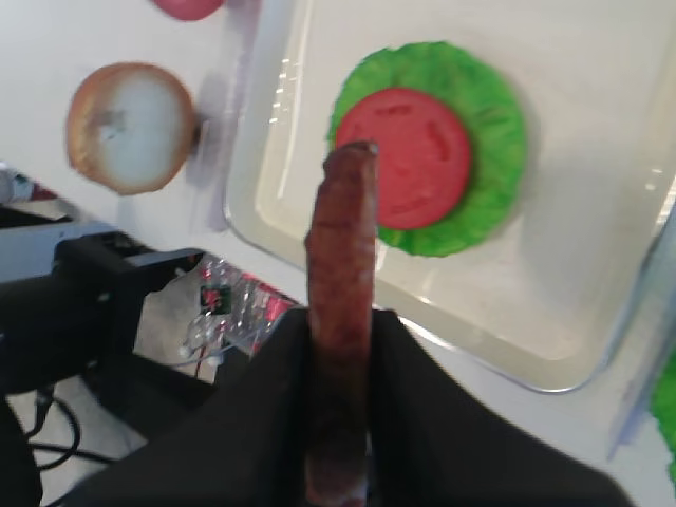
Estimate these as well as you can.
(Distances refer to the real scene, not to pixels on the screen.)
Going straight from pixel (399,388) to pixel (263,79) covers 30.3 centimeters.
Ranking pixel (387,262) and pixel (276,430) by depth, the farther comes out as pixel (387,262).
Going straight from pixel (276,430) to pixel (602,280) covers 25.2 centimeters.
As the crow flies, pixel (158,476) to pixel (387,262) is 28.1 centimeters.
In this image, pixel (402,306) is behind pixel (158,476) by roughly 26.8 centimeters.
Seen from the camera, pixel (263,79) lies at a depth of 35.0 centimeters.
